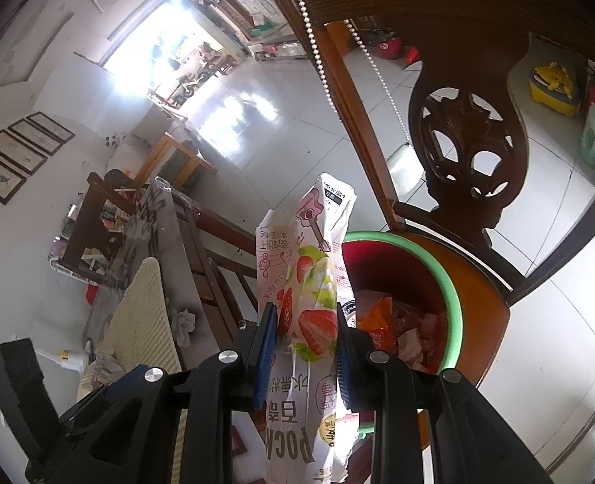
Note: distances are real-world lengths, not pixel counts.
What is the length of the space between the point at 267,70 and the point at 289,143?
73.88 inches

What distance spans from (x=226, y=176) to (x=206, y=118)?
5.892 feet

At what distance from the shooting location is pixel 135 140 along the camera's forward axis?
2.563 metres

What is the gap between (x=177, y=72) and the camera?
370.8cm

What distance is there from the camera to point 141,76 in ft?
10.771

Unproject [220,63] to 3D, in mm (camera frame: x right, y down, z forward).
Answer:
(-1509, -3474, 3663)

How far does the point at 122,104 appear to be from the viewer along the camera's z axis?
7.917 ft

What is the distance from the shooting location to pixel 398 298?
352mm

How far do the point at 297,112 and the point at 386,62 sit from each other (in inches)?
33.29

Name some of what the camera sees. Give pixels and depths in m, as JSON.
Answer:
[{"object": "pink Pocky box", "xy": [309, 301], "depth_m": 0.103}]

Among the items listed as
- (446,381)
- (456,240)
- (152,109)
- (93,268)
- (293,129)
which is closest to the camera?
(446,381)

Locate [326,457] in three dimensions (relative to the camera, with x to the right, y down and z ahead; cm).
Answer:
(1.1, 8.5, 6.8)

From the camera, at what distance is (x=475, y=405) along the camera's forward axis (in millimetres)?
45

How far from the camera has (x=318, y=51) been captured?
24.5 centimetres

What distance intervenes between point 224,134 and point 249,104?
0.449 m

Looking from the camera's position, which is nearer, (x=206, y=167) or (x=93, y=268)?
(x=93, y=268)

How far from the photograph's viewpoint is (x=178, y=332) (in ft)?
0.993

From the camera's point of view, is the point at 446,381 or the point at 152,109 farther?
the point at 152,109
